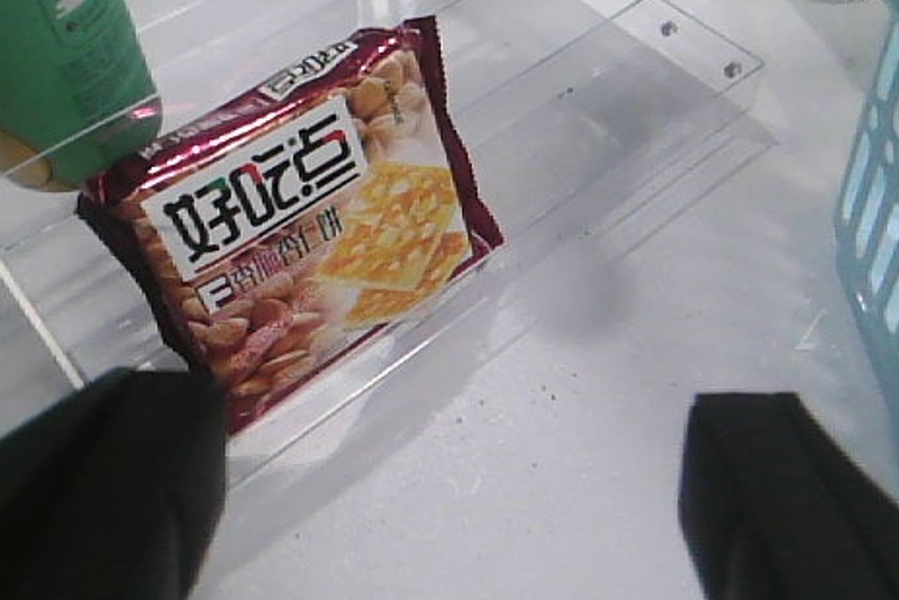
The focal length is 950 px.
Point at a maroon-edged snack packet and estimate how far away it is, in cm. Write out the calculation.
Location: (288, 222)
Opposite edges: (154, 312), (447, 113)
Size in pixels = sqrt((447 - 154)**2 + (312 - 113)**2) = 354 px
Real size ~ 13.4 cm
Depth = focal length * real size / size in pixels = 950 * 13.4 / 354 = 36.0 cm
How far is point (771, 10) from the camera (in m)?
0.552
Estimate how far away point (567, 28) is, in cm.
55.0
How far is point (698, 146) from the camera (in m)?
0.489
